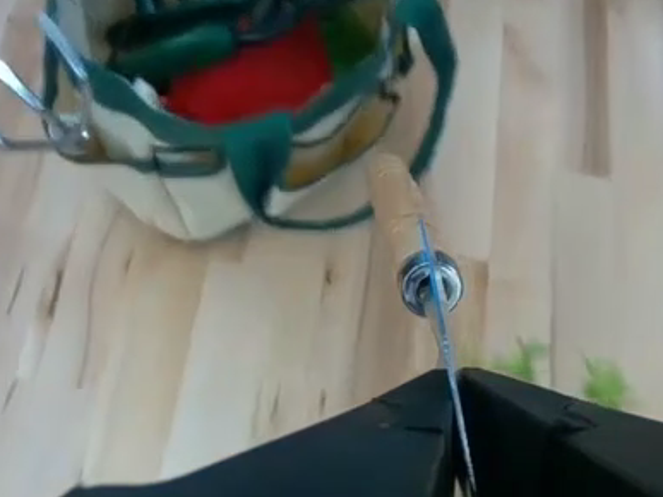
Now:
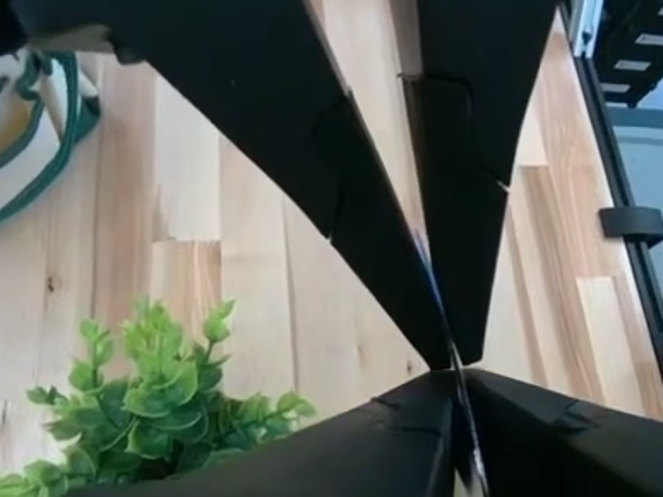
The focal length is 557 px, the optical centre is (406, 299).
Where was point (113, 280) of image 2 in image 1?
[386, 283]
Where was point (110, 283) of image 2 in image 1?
[382, 285]
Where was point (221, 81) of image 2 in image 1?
moved
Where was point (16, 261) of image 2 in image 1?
[300, 247]
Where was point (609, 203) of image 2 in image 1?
out of view
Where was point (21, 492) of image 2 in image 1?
out of view
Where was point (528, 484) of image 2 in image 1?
on the gripper
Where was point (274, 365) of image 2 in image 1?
hidden
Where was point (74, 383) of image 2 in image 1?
hidden
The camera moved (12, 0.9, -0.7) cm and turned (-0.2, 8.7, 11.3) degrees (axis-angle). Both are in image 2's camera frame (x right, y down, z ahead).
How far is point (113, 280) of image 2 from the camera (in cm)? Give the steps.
In image 1: (386, 283)
Lens distortion: small
With the camera's turn undone = (386, 283) rotated by (0.2, -8.7, -11.3) degrees = (298, 293)
Parallax in x = 298 - 113 = 185 px
Pixels from centre = 298 - 406 = -108 px
Depth = (focal length × move right - pixels from centre × move ahead) / parallax = (557 × 12 - (-108) × (-0.7)) / 185 = (6684 - 75.6) / 185 = 6608.4 / 185 = 35.7 cm
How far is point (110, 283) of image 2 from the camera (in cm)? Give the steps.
In image 1: (382, 285)
Lens distortion: small
With the camera's turn undone = (382, 285) rotated by (0.2, -8.7, -11.3) degrees = (294, 296)
Parallax in x = 294 - 110 = 184 px
Pixels from centre = 294 - 406 = -112 px
Depth = (focal length × move right - pixels from centre × move ahead) / parallax = (557 × 12 - (-112) × (-0.7)) / 184 = (6684 - 78.4) / 184 = 6605.6 / 184 = 35.9 cm
